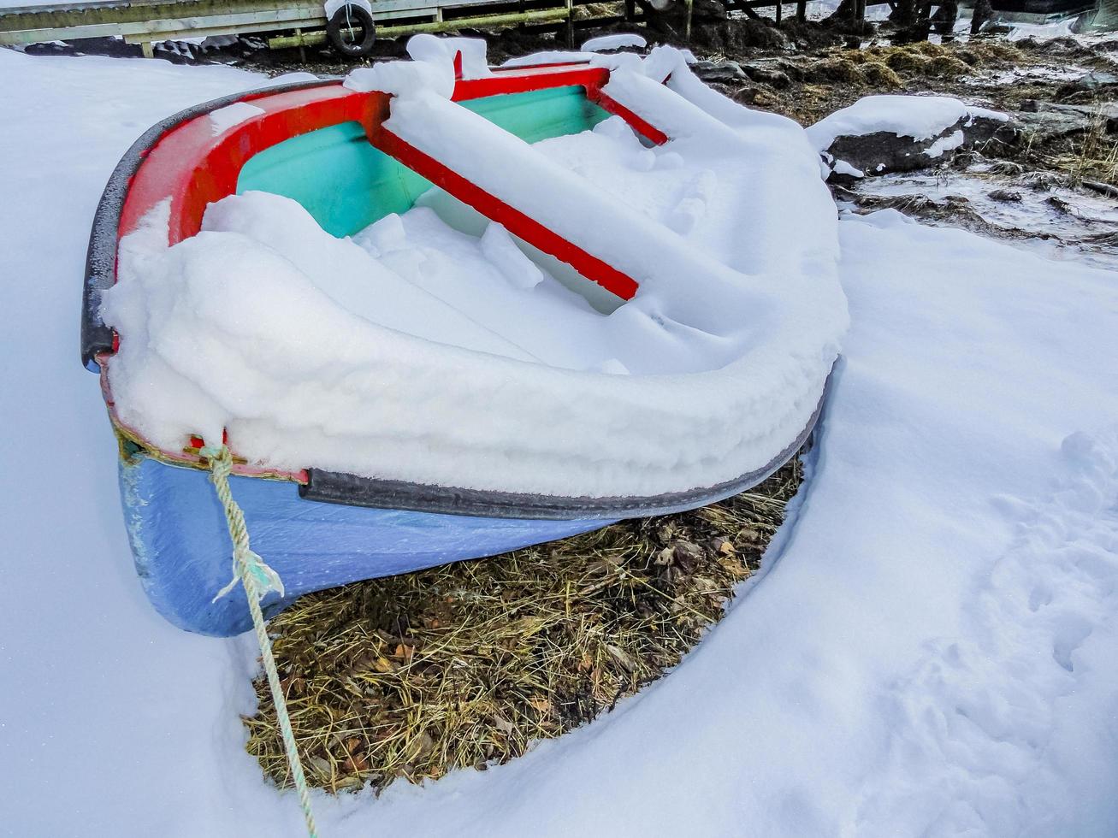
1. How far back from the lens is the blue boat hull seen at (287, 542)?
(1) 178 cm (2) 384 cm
(1)
